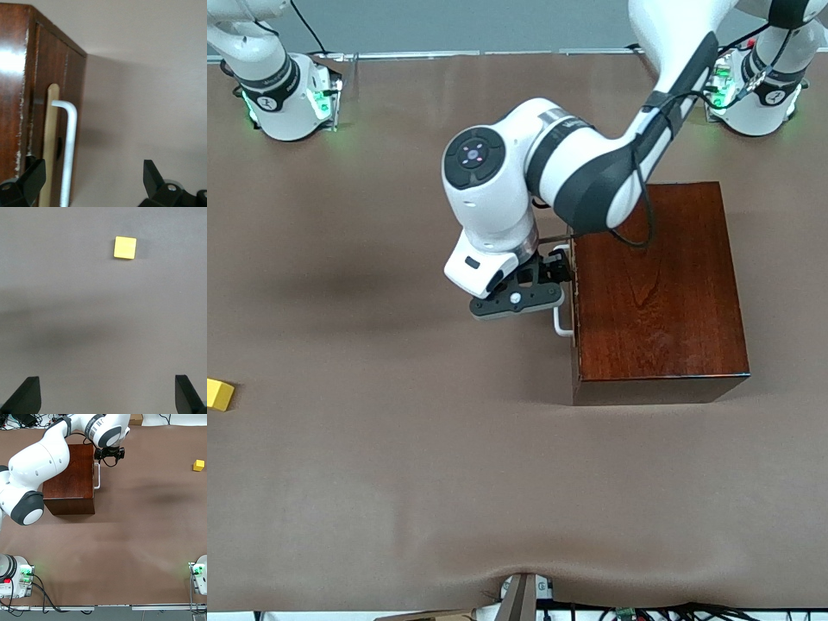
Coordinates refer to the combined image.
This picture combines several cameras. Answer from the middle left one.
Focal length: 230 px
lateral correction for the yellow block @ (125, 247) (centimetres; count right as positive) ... +2
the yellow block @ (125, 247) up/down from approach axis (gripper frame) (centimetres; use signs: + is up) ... +13
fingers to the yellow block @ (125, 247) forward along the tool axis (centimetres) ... 42
